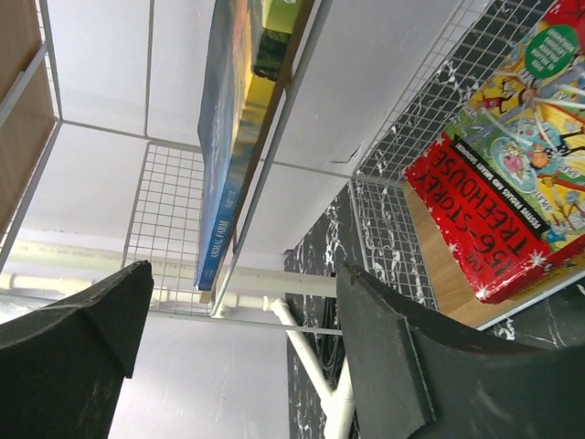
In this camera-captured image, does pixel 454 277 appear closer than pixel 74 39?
Yes

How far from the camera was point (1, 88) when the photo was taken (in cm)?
25.8

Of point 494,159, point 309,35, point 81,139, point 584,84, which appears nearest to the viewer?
point 309,35

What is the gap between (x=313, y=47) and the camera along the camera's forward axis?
144mm

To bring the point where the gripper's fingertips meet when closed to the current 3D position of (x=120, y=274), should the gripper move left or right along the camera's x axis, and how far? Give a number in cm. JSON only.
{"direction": "left", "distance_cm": 3.4}

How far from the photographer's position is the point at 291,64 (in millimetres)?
130

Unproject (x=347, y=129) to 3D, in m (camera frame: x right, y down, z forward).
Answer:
(0.082, -0.136, 0.607)

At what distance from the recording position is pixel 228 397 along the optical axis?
79.4 cm

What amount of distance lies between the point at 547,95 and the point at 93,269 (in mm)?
430

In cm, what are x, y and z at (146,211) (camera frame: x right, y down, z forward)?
(-28.5, -1.5, 75.2)

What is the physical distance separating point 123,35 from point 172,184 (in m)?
0.28

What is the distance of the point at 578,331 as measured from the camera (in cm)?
28.6

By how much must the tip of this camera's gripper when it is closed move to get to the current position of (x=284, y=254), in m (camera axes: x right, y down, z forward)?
(-0.002, 0.067, 0.821)

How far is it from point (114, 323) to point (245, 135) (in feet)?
0.26

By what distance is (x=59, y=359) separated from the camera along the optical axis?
7.7 centimetres

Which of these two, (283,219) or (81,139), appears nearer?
(81,139)

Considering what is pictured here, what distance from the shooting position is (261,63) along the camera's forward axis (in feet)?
0.40

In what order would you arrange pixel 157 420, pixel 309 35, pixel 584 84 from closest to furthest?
pixel 309 35, pixel 584 84, pixel 157 420

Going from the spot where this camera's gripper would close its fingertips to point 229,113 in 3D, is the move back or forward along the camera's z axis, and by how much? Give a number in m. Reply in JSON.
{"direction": "forward", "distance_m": 0.024}

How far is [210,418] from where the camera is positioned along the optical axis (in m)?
0.77

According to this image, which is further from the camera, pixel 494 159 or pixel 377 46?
pixel 377 46

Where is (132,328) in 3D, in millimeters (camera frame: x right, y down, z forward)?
(-51, 35, 122)

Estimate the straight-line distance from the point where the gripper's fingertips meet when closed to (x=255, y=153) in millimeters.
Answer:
45

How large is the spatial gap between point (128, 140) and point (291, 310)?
0.48m

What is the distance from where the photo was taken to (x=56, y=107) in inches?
15.08

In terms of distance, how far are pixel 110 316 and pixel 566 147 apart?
0.885ft

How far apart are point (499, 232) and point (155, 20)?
41.8 centimetres
